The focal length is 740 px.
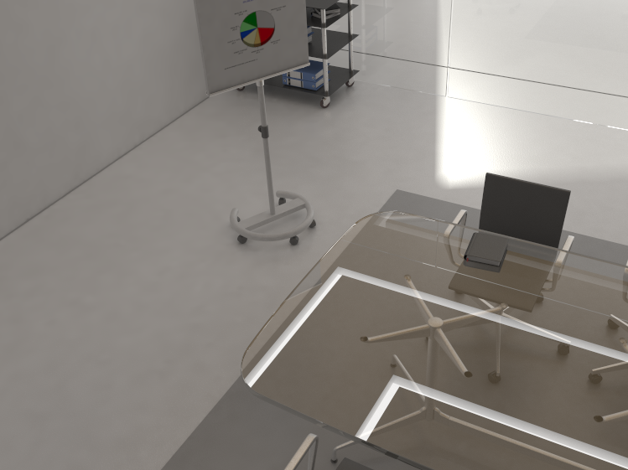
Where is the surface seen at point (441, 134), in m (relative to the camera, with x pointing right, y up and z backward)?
(0.99, 0.78, -5.76)

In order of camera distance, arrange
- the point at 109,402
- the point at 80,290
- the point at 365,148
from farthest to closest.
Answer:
1. the point at 365,148
2. the point at 80,290
3. the point at 109,402

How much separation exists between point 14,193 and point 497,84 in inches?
147

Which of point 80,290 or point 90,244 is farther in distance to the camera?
point 90,244

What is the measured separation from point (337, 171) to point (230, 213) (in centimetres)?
96

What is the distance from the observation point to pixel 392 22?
6.17 meters

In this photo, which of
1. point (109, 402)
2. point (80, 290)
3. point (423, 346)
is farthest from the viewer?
point (80, 290)

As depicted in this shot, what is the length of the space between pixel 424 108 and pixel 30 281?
3.36m

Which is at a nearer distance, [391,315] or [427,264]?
[391,315]

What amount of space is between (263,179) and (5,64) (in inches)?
71.8

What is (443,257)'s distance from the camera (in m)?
3.33

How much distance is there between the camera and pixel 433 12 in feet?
19.5

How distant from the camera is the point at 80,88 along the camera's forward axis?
17.0ft

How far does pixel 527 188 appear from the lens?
144 inches

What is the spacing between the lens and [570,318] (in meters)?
2.96

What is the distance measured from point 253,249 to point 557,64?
2.82m

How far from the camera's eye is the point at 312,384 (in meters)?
2.75

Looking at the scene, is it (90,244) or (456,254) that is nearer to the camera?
(456,254)

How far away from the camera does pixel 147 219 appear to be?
4997 mm

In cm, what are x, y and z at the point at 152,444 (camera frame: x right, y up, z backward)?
(-76, -98, -346)

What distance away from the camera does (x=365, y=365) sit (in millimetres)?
2811

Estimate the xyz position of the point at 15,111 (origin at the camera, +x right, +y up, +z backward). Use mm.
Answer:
(-1891, 780, -4746)

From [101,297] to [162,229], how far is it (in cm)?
72
